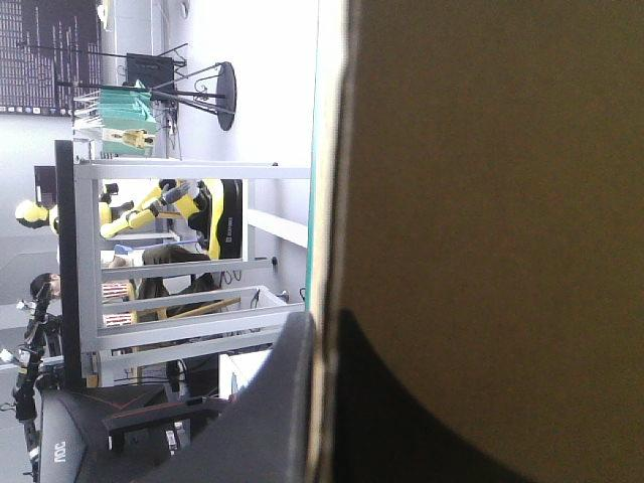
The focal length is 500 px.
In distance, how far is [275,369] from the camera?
0.09 metres

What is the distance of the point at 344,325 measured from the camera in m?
0.11

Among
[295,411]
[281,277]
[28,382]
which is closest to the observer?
[295,411]

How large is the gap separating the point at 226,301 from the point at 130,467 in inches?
59.28

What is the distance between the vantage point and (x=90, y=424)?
153.8 cm

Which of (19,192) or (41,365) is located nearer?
(41,365)

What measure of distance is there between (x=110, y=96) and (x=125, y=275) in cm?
124.3

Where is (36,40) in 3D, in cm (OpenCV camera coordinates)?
(-250.4, -156.5, 448.3)

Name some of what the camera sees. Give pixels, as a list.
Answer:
- board (483, 201)

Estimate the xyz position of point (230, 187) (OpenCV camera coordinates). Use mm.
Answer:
(-545, -178, 3123)

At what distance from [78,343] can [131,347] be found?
27.8 cm

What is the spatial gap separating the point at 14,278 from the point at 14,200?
0.70 meters

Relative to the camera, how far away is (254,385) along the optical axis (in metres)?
0.08

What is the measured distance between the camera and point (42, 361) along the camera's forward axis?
6.192ft

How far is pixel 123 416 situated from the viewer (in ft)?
4.83

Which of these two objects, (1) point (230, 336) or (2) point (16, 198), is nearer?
(1) point (230, 336)

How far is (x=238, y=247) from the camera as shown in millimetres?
3170

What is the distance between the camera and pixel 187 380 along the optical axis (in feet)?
6.60
